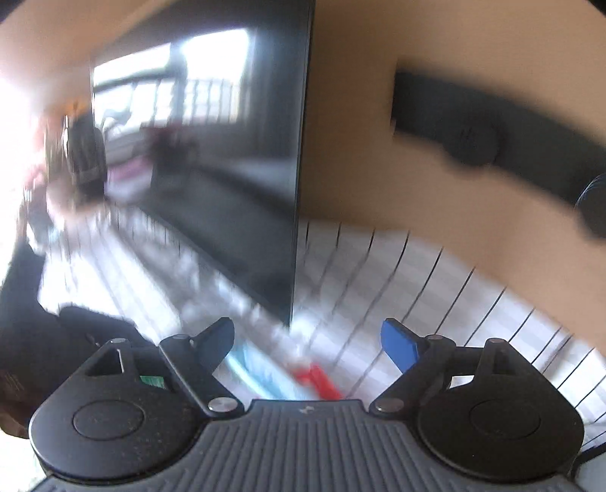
Q: Not the pixel distance, the real one: how far is the black rail at column 484, row 129 from point column 99, row 253 in centimetres? Just the number.
A: 71.8
Q: From this vantage point, how far off is point column 427, row 365 in centimetres? Just the number.
A: 7.1
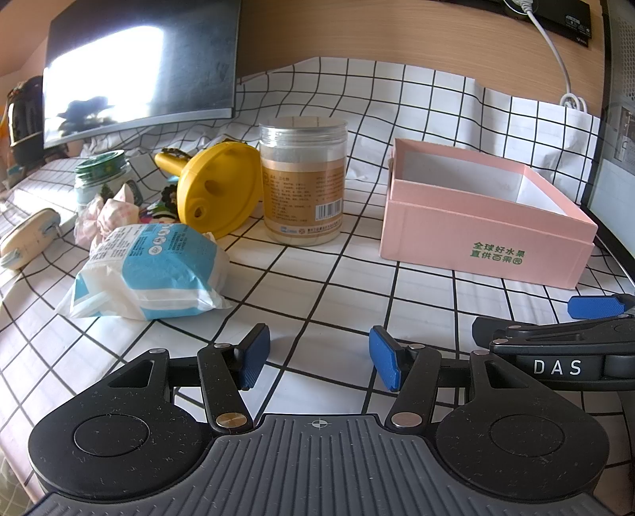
Q: Not the pixel distance, the real one: how far is the monitor at column 139, row 67 from the soft blue-and-white tissue pack at column 152, row 272 in centimetres? Just the number.
A: 48.1
Q: From this vantage point, how far off is the monitor at column 139, row 67 in centimetres? Just the number.
A: 36.7
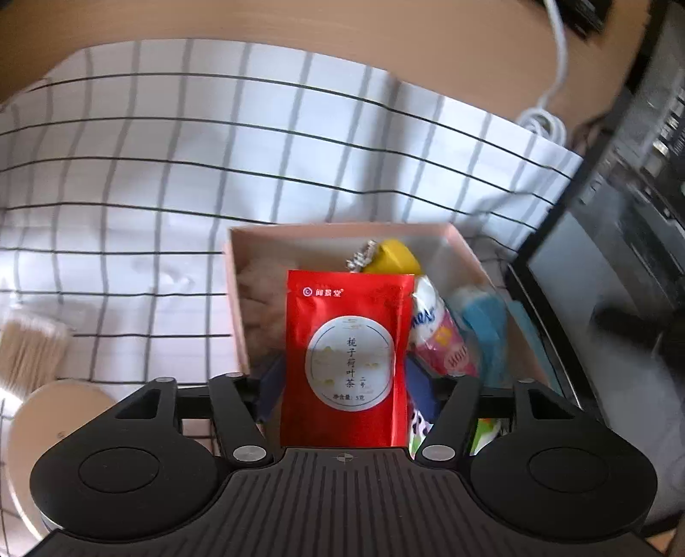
Q: Not the pixel distance, the real one: how far is the pink cardboard box at column 343, row 229 from the red tea pouch at column 349, row 317 in centimetres? Just the number.
A: 10.1
Q: From this vantage point, how far off is the pink cardboard box at column 343, row 229 in centimetres? Just the number.
A: 22.5
